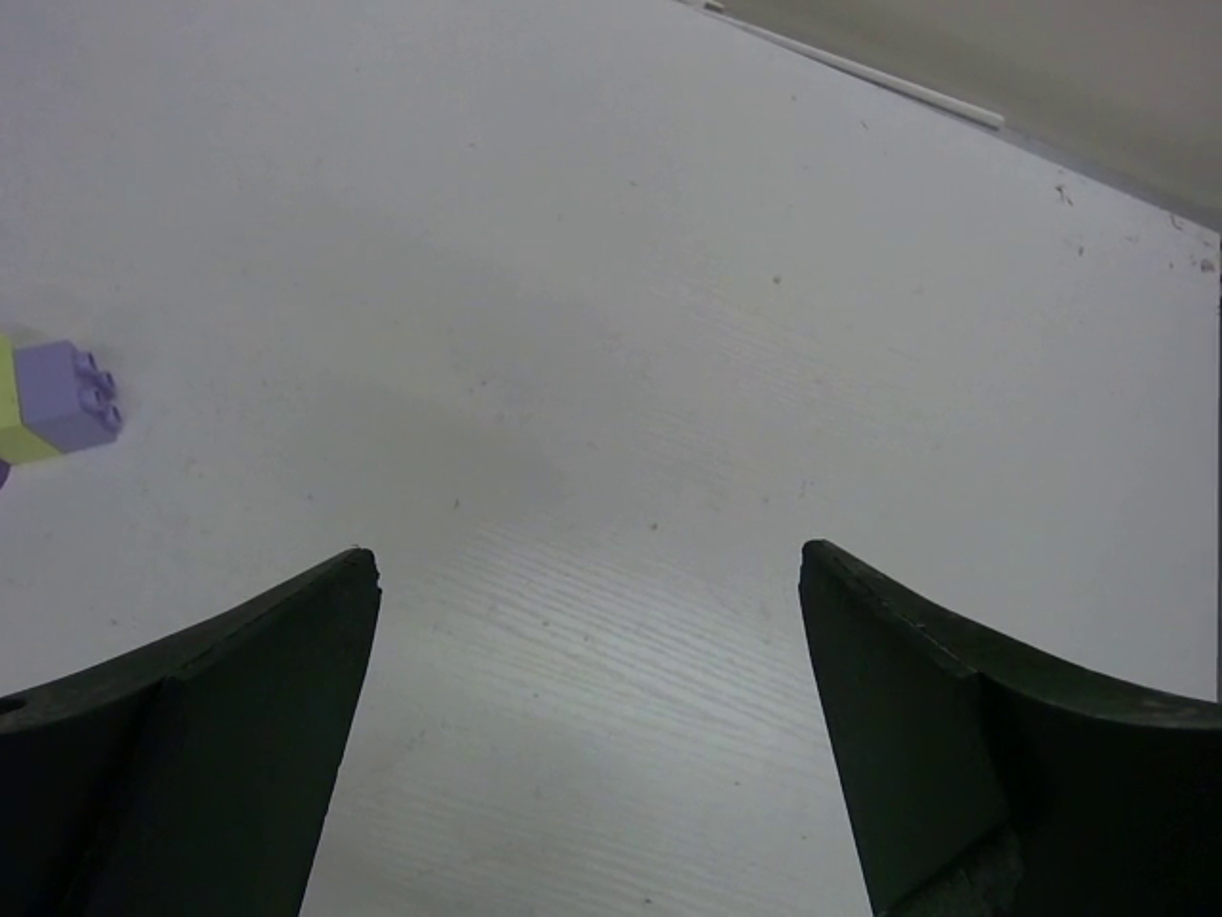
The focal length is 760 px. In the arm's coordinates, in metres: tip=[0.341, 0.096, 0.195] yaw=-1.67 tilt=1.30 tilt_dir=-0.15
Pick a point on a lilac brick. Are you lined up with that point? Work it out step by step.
Lilac brick: at (65, 392)
Spot straight below the gripper: (530, 685)
Offset right in the image ≈ -0.182 m
Offset up in the image ≈ 0.097 m
Image right, in the arm's axes = (cos(yaw), sin(yaw)) = (cos(-1.67), sin(-1.67)) = (-0.099, -0.995)
Image up, in the arm's axes = (-sin(yaw), cos(yaw)) = (0.995, -0.099)
Move = offset right × image right + offset up × image up = -0.182 × (-0.099, -0.995) + 0.097 × (0.995, -0.099) = (0.115, 0.171) m
Goal = tip + move = (0.341, 0.096) + (0.115, 0.171) = (0.456, 0.267) m
Length of the move = √(0.115² + 0.171²) = 0.206 m
Lined up (within 0.02 m)? 0.206 ≥ 0.02, so no
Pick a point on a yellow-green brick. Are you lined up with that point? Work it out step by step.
Yellow-green brick: at (23, 447)
Spot straight below the gripper: (530, 685)
Offset right in the image ≈ -0.200 m
Offset up in the image ≈ 0.082 m
Image right, in the arm's axes = (cos(yaw), sin(yaw)) = (cos(-1.67), sin(-1.67)) = (-0.099, -0.995)
Image up, in the arm's axes = (-sin(yaw), cos(yaw)) = (0.995, -0.099)
Move = offset right × image right + offset up × image up = -0.200 × (-0.099, -0.995) + 0.082 × (0.995, -0.099) = (0.101, 0.191) m
Goal = tip + move = (0.341, 0.096) + (0.101, 0.191) = (0.442, 0.287) m
Length of the move = √(0.101² + 0.191²) = 0.216 m
Lined up (within 0.02 m)? 0.216 ≥ 0.02, so no
